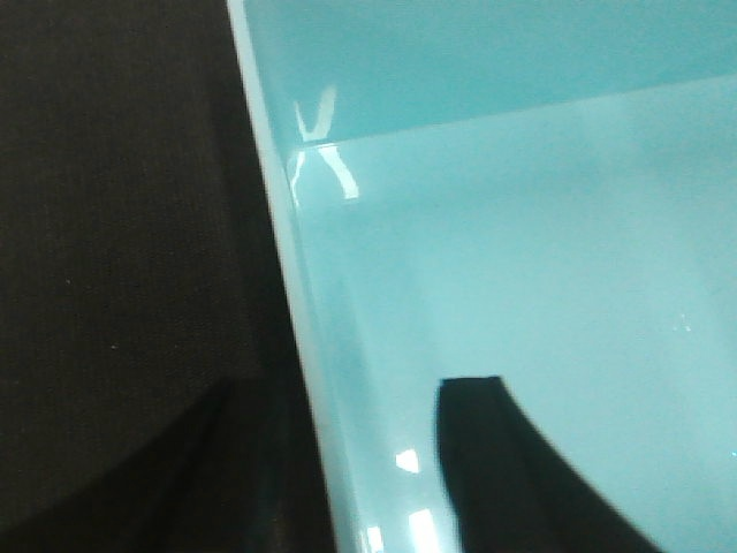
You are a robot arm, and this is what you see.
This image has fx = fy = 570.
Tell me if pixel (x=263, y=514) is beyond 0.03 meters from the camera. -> Yes.
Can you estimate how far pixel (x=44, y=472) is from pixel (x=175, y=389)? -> 0.052 meters.
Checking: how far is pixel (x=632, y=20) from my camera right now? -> 0.205 meters.
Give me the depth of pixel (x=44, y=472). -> 0.205 meters.
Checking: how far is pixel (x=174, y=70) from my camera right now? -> 0.254 meters.
